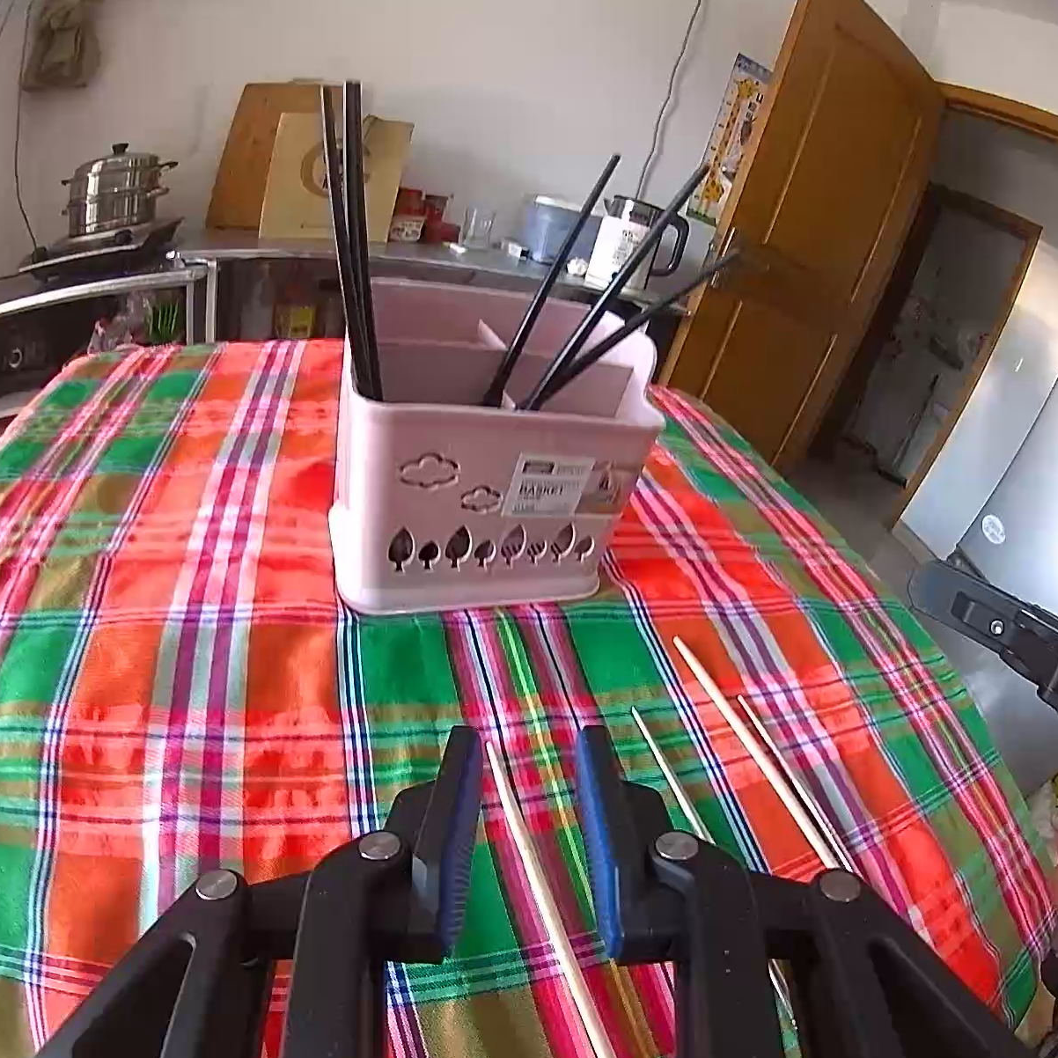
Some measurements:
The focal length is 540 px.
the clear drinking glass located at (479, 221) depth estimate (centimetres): 118.8
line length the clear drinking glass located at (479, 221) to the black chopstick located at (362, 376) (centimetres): 136.2
